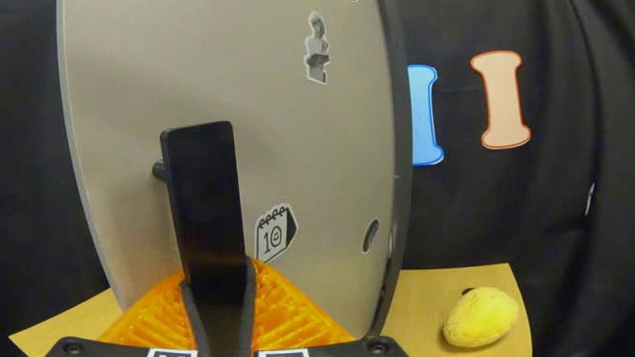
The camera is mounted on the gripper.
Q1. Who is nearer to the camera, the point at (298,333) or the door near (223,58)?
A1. the point at (298,333)

